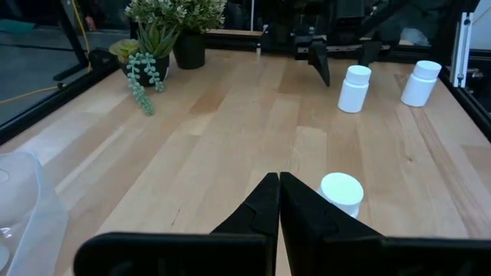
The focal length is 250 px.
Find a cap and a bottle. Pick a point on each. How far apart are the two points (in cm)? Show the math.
Cap: pixel (358, 73), depth ≈ 39.2 cm
Bottle: pixel (422, 81), depth ≈ 41.6 cm
Offset in the image plane ≈ 11.9 cm
Depth offset = 41.6 - 39.2 = 2.4 cm
Straight-line distance = √(offset in the image plane² + depth offset²) = √(11.9² + 2.4²) = 12.1 cm
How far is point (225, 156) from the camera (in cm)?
34.8
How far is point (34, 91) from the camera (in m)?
2.261
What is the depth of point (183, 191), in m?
0.301
